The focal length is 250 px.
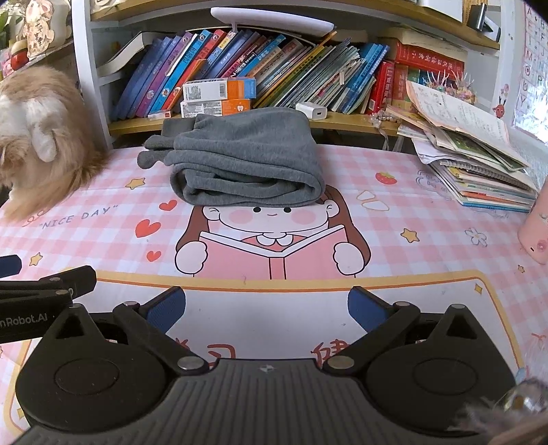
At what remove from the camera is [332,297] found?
0.216m

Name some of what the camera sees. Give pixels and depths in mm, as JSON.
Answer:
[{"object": "grey garment", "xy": [243, 161], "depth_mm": 285}, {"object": "pink cartoon table mat", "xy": [394, 240], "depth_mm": 271}, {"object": "bookshelf", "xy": [274, 79], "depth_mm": 469}]

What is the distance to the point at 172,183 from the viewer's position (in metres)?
0.295

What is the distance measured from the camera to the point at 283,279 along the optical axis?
232mm

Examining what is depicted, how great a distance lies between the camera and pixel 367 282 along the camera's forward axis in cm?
22.7

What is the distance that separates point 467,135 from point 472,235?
18.6cm

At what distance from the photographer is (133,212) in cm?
30.7

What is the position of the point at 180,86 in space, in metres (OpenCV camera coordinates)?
(-0.191, -0.314, 0.478)

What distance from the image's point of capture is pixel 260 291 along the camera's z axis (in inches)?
8.75

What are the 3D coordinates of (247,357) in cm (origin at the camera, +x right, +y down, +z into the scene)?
(-1.5, 9.7, 17.4)

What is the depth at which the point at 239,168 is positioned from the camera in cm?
28.2

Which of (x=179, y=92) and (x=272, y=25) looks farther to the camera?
(x=179, y=92)

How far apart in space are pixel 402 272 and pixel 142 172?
40.8 cm

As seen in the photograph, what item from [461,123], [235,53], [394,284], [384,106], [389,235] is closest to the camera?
[394,284]

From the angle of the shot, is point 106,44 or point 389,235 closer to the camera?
point 389,235

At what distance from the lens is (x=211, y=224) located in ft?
0.952

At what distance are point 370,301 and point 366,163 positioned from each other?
0.369m

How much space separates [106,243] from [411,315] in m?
0.308
